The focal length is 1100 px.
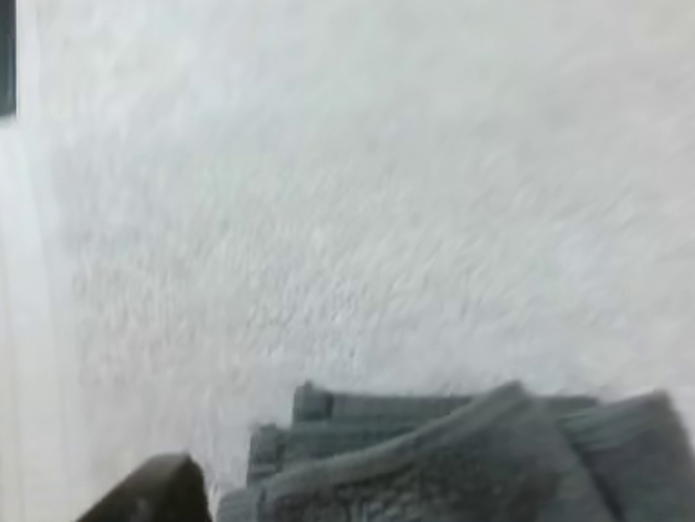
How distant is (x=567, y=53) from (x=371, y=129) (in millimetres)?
78

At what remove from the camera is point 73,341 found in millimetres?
398

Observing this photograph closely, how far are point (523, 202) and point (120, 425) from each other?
0.520 ft

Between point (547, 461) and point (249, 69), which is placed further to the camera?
point (249, 69)

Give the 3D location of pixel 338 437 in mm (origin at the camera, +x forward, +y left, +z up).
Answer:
(352, 3, -56)

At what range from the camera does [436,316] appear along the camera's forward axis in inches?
14.92

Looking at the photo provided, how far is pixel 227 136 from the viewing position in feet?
1.367

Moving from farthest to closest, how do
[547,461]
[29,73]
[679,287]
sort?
[29,73] → [679,287] → [547,461]

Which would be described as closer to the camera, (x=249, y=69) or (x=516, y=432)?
(x=516, y=432)

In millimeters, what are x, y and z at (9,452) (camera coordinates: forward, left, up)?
(388, 113, -65)

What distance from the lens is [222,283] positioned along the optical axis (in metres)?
0.397

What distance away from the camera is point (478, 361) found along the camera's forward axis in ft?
1.217

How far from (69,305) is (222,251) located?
57 mm

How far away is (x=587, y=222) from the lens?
38.1 centimetres

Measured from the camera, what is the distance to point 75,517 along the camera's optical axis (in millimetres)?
376

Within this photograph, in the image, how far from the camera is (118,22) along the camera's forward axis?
1.447 feet

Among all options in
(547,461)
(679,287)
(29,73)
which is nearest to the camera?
(547,461)

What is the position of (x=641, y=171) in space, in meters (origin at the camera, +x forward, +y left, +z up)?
(0.384, -0.104, 0.032)

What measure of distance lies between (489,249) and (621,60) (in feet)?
0.288

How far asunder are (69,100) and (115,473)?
0.145m

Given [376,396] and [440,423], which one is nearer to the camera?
[440,423]

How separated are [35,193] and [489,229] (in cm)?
16.8

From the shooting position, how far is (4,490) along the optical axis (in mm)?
384
